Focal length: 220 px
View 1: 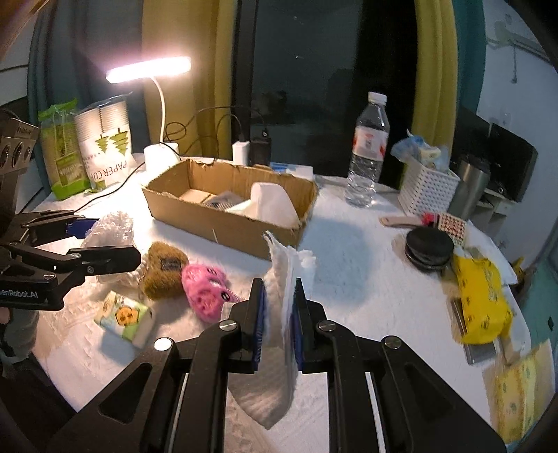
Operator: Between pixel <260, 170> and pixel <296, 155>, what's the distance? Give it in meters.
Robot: 0.602 m
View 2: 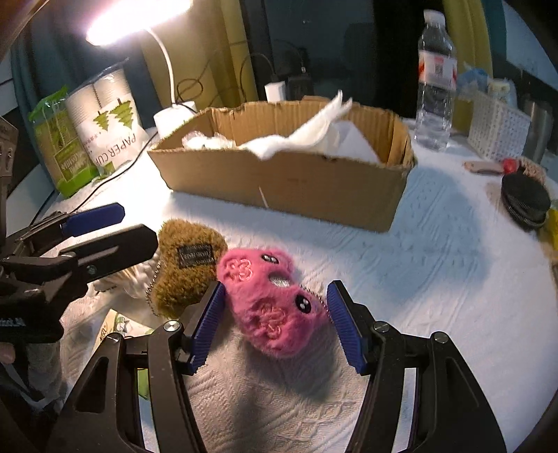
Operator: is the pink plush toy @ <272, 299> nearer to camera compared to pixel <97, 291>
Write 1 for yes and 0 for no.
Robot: 1
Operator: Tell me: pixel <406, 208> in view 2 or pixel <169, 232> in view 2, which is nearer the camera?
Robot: pixel <169, 232> in view 2
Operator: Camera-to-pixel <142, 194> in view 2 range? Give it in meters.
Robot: 0.267 m
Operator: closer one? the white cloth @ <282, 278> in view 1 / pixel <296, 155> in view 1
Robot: the white cloth @ <282, 278> in view 1
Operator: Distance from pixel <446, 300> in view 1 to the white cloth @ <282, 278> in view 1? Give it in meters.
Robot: 0.277 m
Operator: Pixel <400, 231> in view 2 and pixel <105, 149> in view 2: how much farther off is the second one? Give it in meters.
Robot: 0.152 m
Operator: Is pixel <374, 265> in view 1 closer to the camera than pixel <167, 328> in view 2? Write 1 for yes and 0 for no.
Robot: 0
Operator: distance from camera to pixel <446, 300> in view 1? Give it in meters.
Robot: 0.222 m
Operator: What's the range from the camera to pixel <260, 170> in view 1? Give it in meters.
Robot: 0.347 m
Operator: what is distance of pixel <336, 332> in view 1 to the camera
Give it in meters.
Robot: 0.073 m
